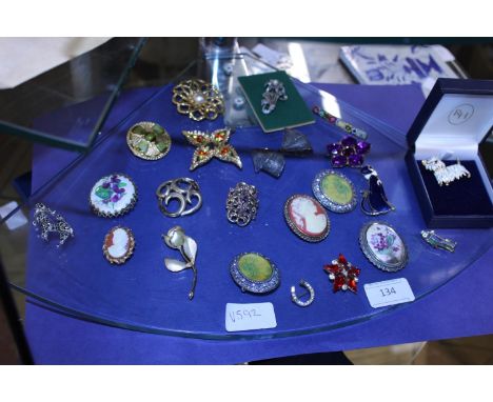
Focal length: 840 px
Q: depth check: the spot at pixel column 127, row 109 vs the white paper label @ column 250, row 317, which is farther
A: The spot at pixel column 127, row 109.
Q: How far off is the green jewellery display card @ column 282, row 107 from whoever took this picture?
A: 72cm.
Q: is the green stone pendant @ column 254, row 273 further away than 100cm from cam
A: No.
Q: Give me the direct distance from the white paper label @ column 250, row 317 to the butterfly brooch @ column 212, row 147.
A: 15cm.
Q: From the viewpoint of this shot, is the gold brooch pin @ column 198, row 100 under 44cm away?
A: No.
